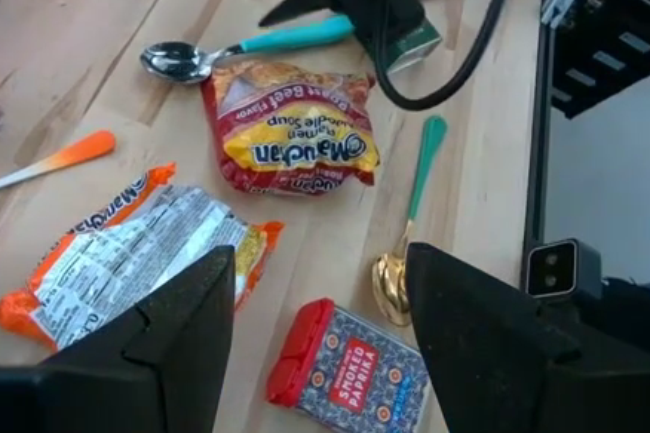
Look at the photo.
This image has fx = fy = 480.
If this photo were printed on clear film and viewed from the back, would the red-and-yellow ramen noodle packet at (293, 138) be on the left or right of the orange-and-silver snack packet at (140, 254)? Left.
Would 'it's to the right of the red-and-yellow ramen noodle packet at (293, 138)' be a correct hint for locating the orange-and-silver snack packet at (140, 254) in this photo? No.
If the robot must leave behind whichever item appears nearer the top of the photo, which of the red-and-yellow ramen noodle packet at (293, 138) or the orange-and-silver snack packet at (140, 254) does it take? The orange-and-silver snack packet.
